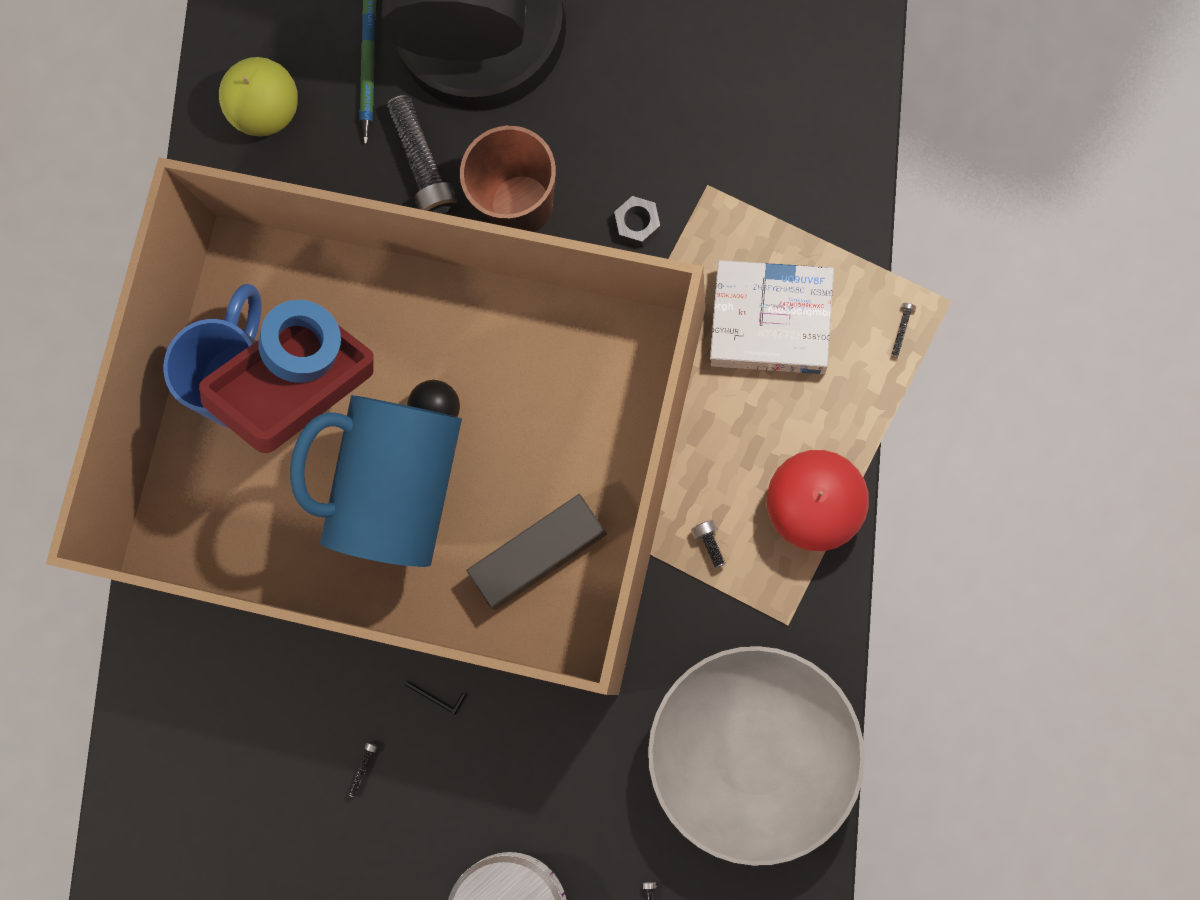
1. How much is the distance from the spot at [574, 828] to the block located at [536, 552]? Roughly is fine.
~20 centimetres
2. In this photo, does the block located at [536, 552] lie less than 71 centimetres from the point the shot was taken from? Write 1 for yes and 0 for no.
0
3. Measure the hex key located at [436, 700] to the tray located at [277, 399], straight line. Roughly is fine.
~25 centimetres
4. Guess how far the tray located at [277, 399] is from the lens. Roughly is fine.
~111 centimetres
